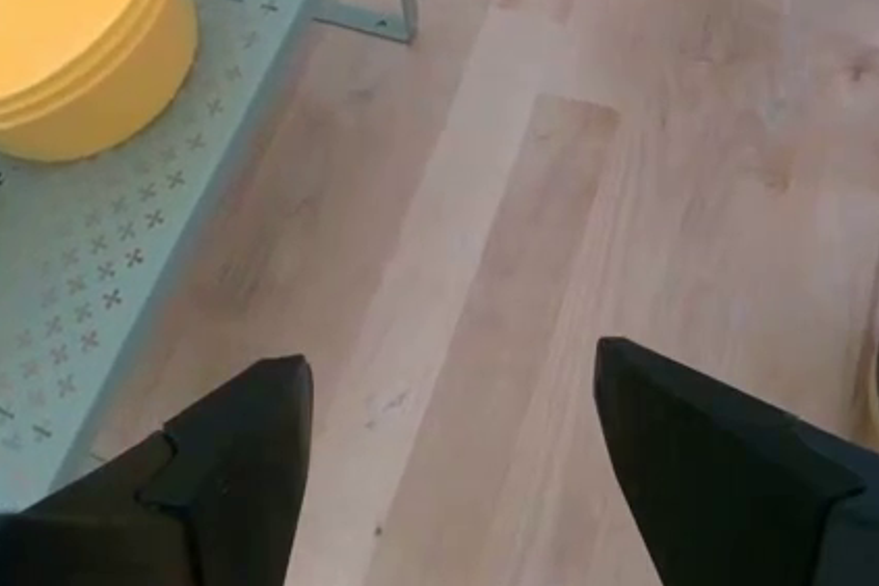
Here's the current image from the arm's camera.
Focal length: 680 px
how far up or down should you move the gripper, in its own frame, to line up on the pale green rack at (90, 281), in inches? 1.4 in down
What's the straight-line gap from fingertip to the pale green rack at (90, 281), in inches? 6.6 in
